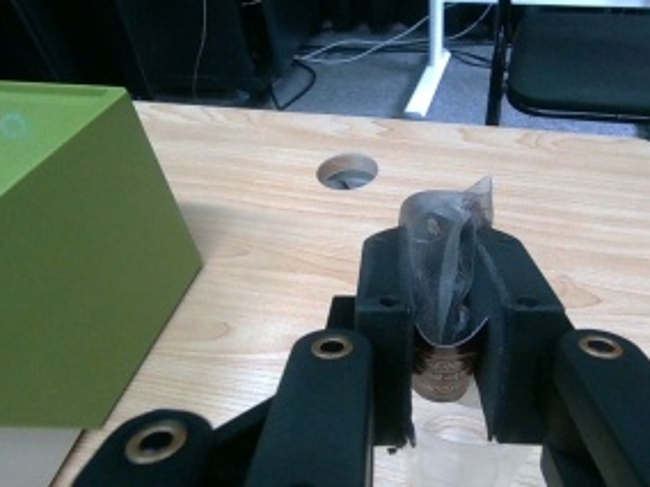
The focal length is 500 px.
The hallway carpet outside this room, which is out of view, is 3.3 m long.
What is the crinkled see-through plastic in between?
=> The gripper's two black jaws
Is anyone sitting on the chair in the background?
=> No, the chair looks empty.
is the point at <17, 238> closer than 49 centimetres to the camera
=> Yes
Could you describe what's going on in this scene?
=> A black two-jawed gripper is holding a small item with crinkled, see-through plastic on top and a brownish lower part, above a light wood-grain tabletop. A green box-like object stands on the left, and there is a round hole in the tabletop. Behind the table are a dark chair, a white metal leg and some loose cables on a grey floor.
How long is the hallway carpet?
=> 3.3 m
